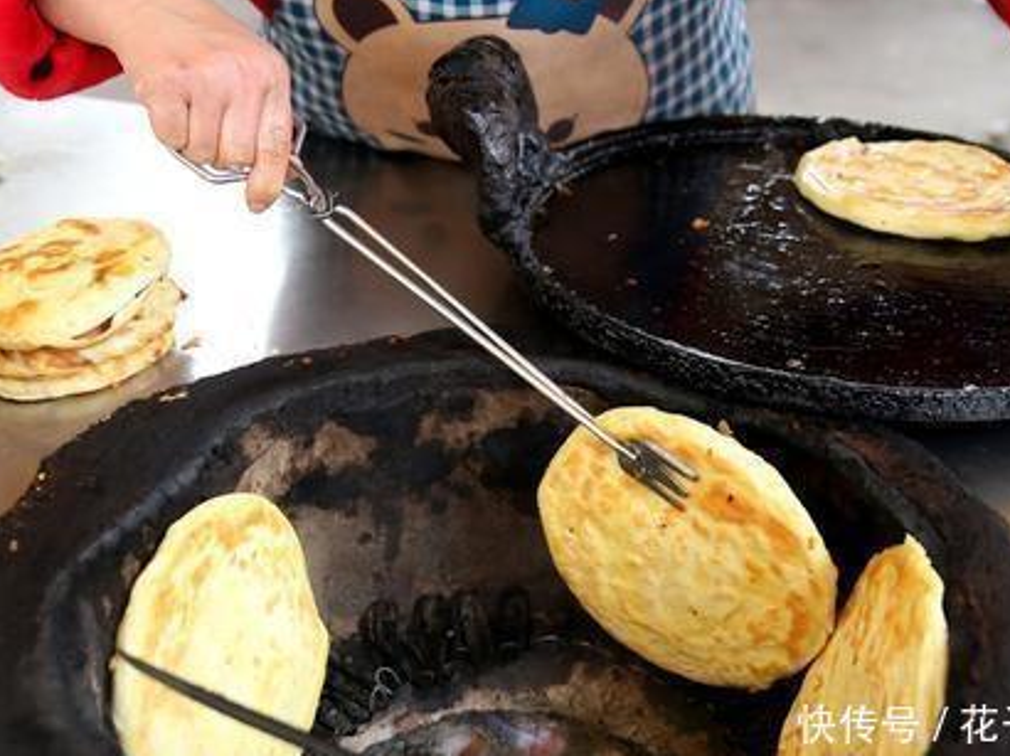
1. how long the round flatbread at 693,555 in real life
Around 0.138 m.
2. Need to know how long the metal tongs is before moving on.
Around 0.271 m.
3. Depth of the round flatbread at 693,555 from the viewer?
Around 0.723 m.
